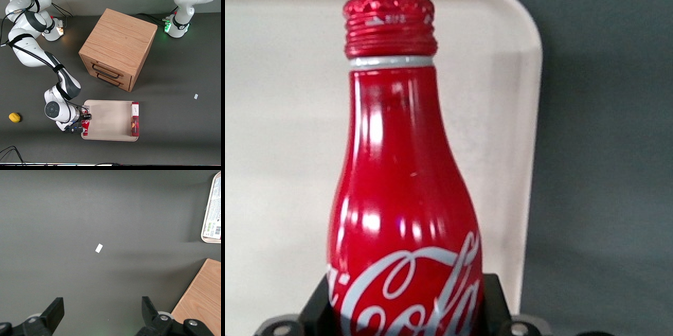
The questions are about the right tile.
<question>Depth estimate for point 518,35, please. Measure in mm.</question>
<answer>Somewhere near 200 mm.</answer>
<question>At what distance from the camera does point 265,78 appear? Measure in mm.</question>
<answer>223 mm from the camera.</answer>
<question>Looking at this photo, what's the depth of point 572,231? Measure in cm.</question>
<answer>Approximately 21.2 cm.</answer>
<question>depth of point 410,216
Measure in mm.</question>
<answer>It's roughly 107 mm from the lens.</answer>
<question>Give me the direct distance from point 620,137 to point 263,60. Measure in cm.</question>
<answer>Close to 19.4 cm.</answer>
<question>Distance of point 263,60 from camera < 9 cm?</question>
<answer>no</answer>
